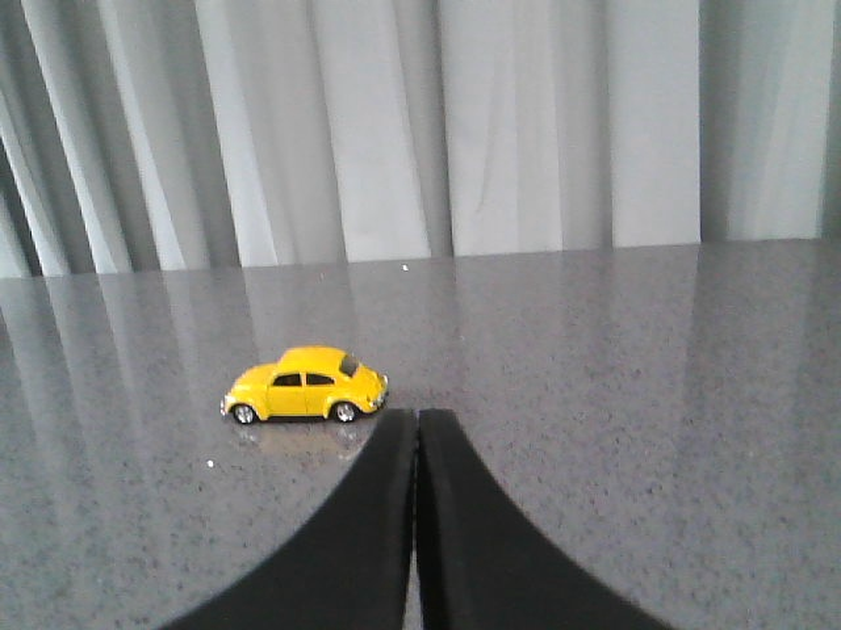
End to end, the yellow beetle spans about 10.3 centimetres.
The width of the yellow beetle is 4.6 centimetres.
